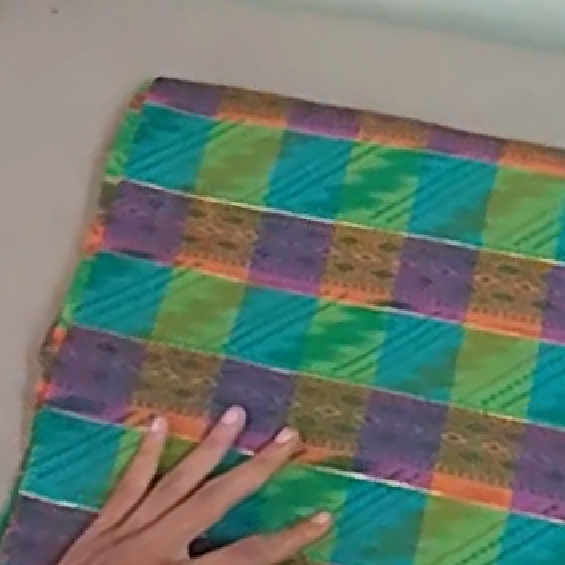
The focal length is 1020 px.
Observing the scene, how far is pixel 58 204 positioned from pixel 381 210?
0.216 meters

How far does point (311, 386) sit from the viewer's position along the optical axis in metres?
0.566

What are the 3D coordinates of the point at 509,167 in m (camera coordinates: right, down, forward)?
(0.130, -0.066, 0.576)

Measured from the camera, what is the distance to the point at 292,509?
0.544 metres

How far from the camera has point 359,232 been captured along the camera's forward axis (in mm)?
588

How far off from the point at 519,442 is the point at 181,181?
24.5 cm

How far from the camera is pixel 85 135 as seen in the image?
2.202ft

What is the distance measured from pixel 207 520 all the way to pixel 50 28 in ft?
1.156

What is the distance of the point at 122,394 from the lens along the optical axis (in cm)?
56.5

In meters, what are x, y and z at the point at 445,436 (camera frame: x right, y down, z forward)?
(0.088, 0.083, 0.542)

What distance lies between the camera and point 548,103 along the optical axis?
61.6 centimetres

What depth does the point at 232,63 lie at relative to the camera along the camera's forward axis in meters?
0.664

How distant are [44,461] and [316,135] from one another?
239 millimetres

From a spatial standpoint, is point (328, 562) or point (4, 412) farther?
point (4, 412)

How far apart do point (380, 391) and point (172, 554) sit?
0.453ft

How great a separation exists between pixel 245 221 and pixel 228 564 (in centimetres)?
19.7

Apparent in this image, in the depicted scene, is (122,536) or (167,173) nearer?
(122,536)

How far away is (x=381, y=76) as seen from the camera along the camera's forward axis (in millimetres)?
644

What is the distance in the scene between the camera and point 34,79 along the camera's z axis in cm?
66.8

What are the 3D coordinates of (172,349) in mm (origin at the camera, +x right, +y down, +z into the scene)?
(-60, 37, 571)
